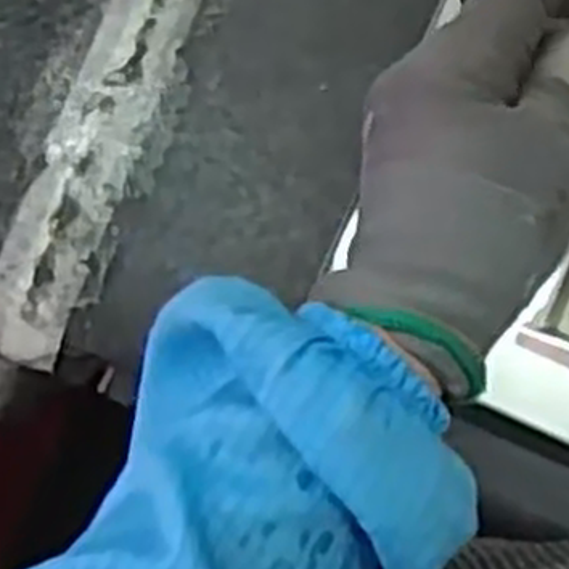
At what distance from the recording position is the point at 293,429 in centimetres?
32.9

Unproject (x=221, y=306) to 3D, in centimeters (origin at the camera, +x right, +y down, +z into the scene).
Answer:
(-1.8, 0.6, 34.7)

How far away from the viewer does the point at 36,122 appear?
1.657 feet

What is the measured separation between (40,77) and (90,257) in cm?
8.2

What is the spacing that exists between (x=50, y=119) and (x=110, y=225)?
5.3cm

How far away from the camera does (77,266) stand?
499mm

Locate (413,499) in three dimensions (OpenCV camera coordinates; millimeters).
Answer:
(35, 57, 332)

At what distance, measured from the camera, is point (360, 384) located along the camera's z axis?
330 mm

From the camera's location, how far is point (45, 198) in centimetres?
50.3

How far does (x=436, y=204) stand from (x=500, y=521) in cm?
17.2

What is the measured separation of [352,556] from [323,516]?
17mm

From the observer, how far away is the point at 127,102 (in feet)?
1.650

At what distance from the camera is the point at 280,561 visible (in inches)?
13.06

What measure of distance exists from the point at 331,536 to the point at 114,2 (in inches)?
10.52

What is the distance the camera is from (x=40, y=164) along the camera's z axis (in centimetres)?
50.5

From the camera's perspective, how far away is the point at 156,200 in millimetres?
500

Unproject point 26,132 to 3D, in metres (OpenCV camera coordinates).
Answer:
(-0.111, -0.065, 0.505)

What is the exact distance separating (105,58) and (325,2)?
98 millimetres
